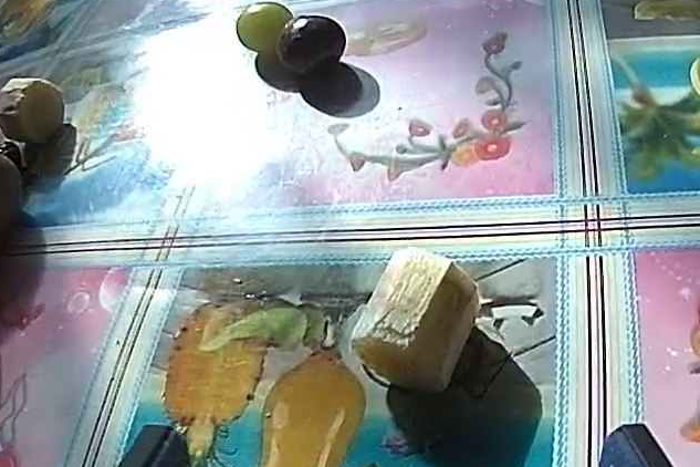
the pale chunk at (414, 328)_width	2.6 centimetres
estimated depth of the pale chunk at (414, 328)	15.6 centimetres
